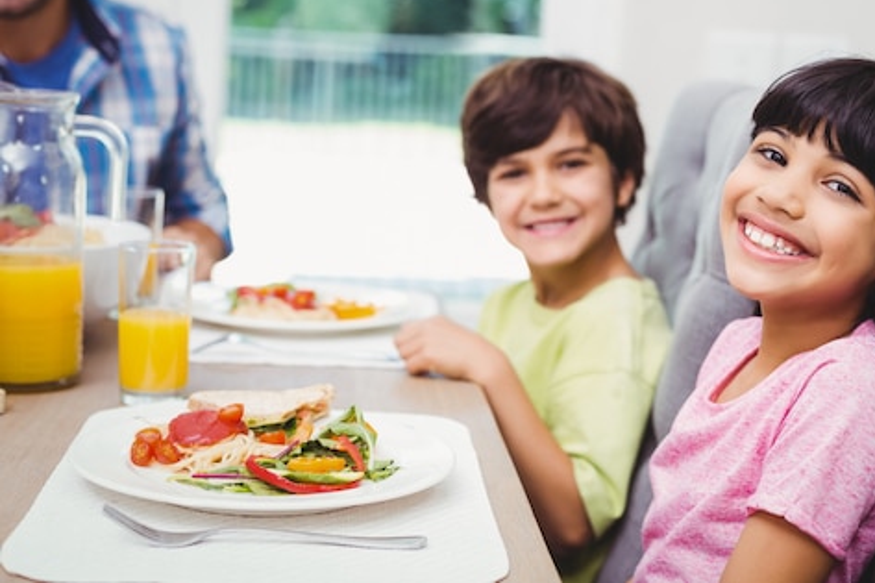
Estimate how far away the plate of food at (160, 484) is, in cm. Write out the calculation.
Opposite edges: (70, 446), (454, 467)
Actual size ≈ 31.6 cm
Size in pixels = √((454 − 70)² + (467 − 446)²) = 385 px
Focal length ≈ 1420 px
Depth = focal length × actual size ÷ size in pixels = 1420 × 31.6 ÷ 385 = 116.6 cm
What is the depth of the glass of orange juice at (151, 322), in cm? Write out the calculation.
Opposite edges: (157, 241), (152, 399)
Actual size ≈ 16.1 cm
Size in pixels = √((157 − 152)² + (399 − 241)²) = 158 px
Depth = focal length × actual size ÷ size in pixels = 1420 × 16.1 ÷ 158 = 144.7 cm
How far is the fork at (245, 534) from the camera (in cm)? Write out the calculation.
Opposite edges: (107, 516), (425, 548)
Actual size ≈ 22.9 cm
Size in pixels = √((425 − 107)² + (548 − 516)²) = 320 px
Depth = focal length × actual size ÷ size in pixels = 1420 × 22.9 ÷ 320 = 101.6 cm
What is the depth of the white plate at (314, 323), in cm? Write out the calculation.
Opposite edges: (192, 309), (438, 311)
Actual size ≈ 32.7 cm
Size in pixels = √((438 − 192)² + (311 − 309)²) = 246 px
Depth = focal length × actual size ÷ size in pixels = 1420 × 32.7 ÷ 246 = 188.8 cm
